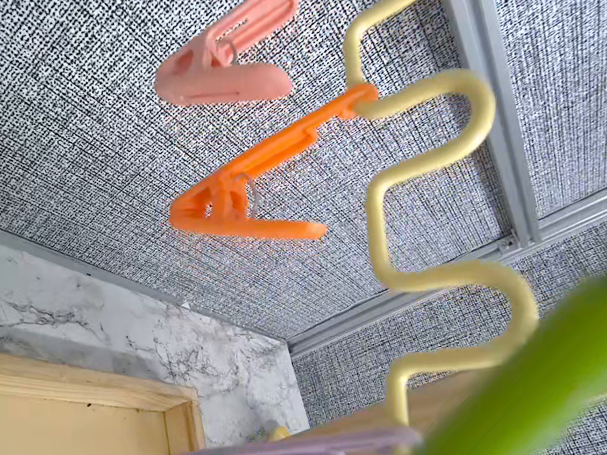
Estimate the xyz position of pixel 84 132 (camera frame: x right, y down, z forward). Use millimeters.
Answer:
(-217, -90, 424)

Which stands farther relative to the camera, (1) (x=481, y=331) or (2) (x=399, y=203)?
(1) (x=481, y=331)

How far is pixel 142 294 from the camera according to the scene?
59.4 cm

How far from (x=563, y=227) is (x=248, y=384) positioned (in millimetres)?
573

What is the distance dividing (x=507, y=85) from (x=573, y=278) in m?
0.46

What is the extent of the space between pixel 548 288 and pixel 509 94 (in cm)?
44.6

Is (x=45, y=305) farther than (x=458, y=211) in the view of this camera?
No

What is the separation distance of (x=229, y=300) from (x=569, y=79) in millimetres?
514

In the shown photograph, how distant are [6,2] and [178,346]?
437 millimetres

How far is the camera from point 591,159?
783 mm

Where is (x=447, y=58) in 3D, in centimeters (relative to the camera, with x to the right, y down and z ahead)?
(13.4, -15.4, 52.8)

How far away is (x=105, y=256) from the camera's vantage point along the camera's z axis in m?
0.56

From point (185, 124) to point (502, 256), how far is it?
0.64 meters

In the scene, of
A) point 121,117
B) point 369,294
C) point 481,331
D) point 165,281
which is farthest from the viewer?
point 369,294

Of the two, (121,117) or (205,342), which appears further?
(205,342)

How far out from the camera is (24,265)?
0.43 metres

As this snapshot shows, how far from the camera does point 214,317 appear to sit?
749 millimetres

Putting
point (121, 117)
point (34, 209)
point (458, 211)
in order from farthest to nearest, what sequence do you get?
point (458, 211) → point (34, 209) → point (121, 117)

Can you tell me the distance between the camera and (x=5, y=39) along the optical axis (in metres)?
0.33

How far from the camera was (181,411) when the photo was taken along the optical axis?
0.50 metres

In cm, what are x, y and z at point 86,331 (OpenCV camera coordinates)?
(-24.9, 11.1, 47.1)

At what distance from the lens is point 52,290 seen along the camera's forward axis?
0.45m

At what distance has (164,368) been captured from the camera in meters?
0.56
